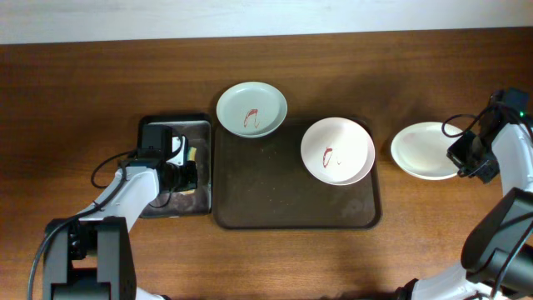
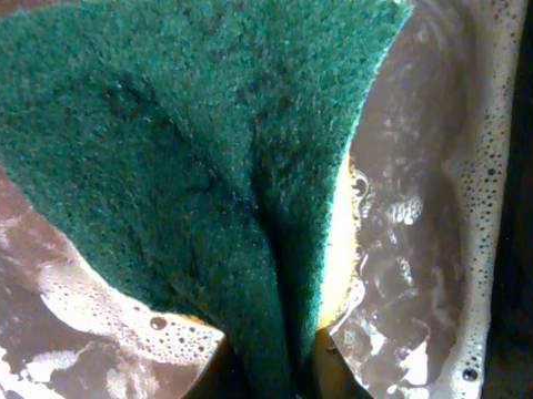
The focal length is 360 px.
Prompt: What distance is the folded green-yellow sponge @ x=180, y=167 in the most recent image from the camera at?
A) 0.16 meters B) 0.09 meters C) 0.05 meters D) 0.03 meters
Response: B

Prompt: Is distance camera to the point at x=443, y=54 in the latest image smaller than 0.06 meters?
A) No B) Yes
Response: A

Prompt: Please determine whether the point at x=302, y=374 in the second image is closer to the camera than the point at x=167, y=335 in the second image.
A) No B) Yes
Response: B

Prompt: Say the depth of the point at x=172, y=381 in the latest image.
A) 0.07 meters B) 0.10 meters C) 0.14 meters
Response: B

